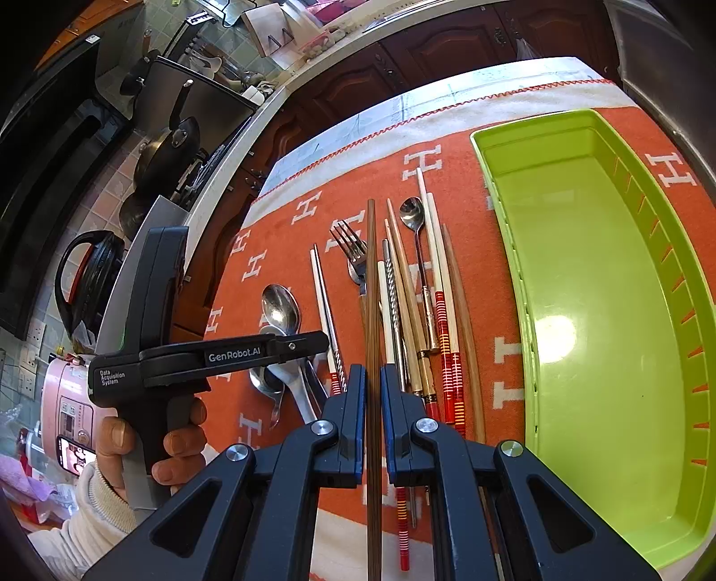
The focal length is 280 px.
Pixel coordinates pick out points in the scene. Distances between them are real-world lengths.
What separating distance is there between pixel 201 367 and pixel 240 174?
0.609 m

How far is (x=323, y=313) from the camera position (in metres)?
0.254

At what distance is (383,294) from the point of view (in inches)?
8.32

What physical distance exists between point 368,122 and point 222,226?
375mm

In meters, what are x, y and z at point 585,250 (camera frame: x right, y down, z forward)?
(0.145, -0.038, 0.141)

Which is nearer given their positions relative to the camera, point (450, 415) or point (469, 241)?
point (450, 415)

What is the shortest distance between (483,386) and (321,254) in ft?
0.709

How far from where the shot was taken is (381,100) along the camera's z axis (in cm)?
71.9

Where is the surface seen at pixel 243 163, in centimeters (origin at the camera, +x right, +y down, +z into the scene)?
(-31.5, -35.7, 56.4)

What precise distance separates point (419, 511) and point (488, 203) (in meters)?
0.237

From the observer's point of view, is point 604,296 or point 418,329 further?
point 418,329

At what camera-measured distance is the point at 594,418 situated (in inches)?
4.17

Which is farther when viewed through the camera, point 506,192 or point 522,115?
point 522,115

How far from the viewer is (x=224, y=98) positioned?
61.6 centimetres

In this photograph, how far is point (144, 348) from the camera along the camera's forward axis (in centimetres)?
11.3

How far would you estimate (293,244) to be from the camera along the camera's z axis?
340mm

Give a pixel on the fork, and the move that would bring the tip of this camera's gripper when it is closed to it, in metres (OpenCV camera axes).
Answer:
(351, 250), offset (-0.018, -0.091, 0.129)

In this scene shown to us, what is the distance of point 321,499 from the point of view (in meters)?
0.181
